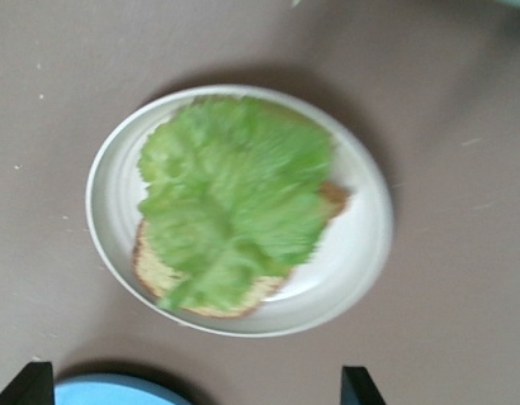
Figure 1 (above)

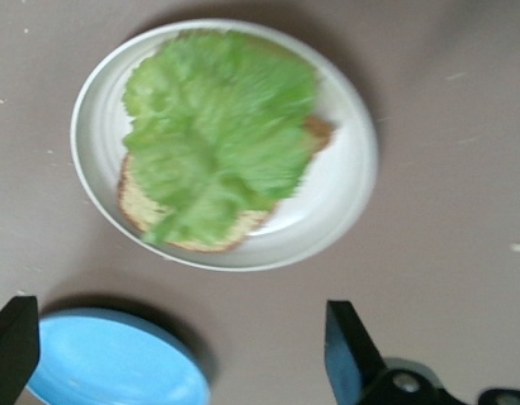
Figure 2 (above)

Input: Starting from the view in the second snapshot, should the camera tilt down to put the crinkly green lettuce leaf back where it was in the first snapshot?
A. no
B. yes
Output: A. no
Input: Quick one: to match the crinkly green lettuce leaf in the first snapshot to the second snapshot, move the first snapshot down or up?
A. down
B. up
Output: B. up
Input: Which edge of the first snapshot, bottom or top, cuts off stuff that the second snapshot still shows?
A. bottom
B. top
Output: A. bottom
